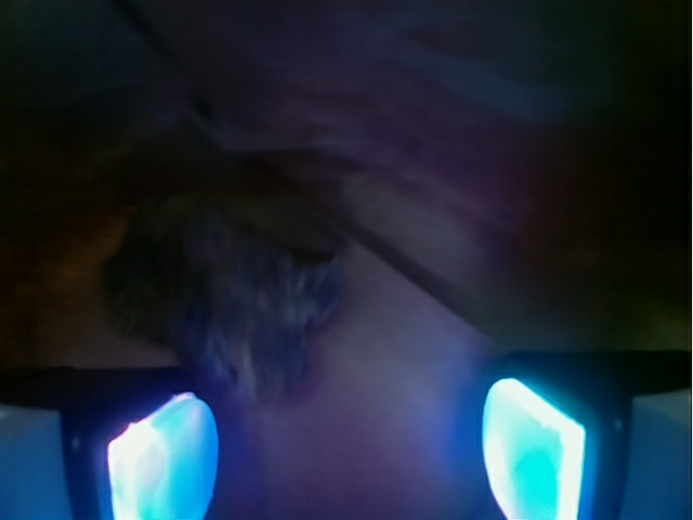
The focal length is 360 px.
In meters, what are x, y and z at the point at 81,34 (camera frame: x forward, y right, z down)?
(0.100, -0.076, -0.071)

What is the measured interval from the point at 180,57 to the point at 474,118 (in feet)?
0.28

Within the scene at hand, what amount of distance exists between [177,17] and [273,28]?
0.097 feet

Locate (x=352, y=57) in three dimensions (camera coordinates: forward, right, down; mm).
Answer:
(97, 6, -57)

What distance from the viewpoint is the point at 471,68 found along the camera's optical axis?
95 mm

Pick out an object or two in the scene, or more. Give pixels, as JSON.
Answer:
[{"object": "rock", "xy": [233, 304]}]

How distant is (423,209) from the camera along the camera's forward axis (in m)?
0.09

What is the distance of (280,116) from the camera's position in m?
0.10

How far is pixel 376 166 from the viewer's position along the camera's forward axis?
0.10 m

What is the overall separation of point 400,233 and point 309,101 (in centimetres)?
4.5

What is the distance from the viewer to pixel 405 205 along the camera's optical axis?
0.10 m

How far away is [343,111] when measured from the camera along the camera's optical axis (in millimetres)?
98

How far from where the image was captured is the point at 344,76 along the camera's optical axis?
0.321 feet

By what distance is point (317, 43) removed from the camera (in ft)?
0.32
